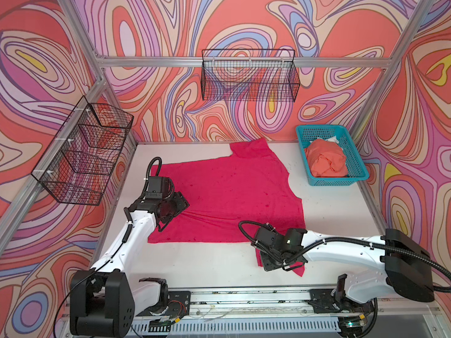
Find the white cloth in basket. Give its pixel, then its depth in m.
(335, 141), 1.201 m
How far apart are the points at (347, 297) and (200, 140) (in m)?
0.966
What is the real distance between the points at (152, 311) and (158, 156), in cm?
47.1
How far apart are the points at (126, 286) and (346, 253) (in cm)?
45.0
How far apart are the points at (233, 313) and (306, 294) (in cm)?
26.1
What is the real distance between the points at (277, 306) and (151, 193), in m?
0.552
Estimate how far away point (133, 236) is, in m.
0.500
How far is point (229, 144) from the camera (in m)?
1.245
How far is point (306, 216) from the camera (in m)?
0.964
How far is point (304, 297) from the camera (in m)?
0.772
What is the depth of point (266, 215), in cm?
95.5
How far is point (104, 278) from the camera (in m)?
0.425
